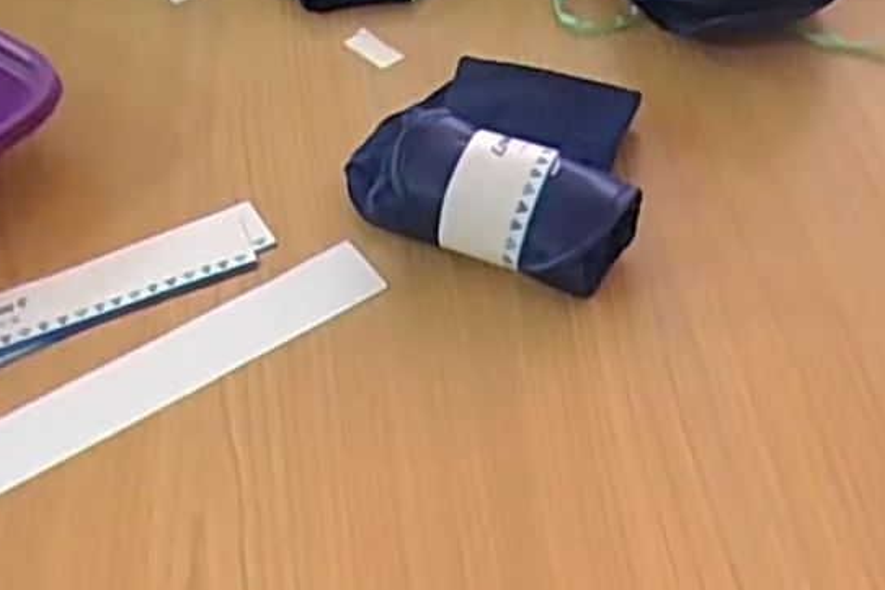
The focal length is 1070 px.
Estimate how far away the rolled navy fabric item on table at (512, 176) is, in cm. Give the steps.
Edge pixels: (365, 138), (636, 232)
Physical span ≈ 11.9 cm
Span in the image = √((636 - 365)² + (232 - 138)²) = 287 px
Distance = focal length · physical span / span in the image = 1070 · 11.9 / 287 = 44.4 cm
